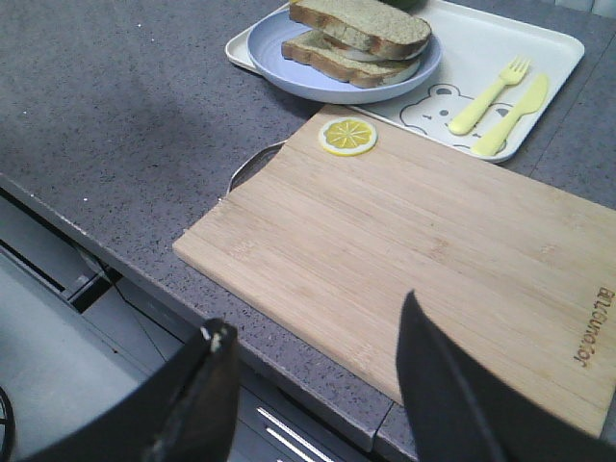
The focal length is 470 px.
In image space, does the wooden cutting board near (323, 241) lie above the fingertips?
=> Yes.
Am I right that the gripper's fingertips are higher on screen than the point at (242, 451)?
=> Yes.
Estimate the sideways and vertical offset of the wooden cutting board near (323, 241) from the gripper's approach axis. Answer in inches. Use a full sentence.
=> Move the gripper 0.4 inches to the right and 3.3 inches down.
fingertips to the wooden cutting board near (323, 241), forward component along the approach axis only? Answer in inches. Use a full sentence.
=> In the pointing direction, the distance still to close between the jaws and the wooden cutting board near (323, 241) is 10.5 inches.
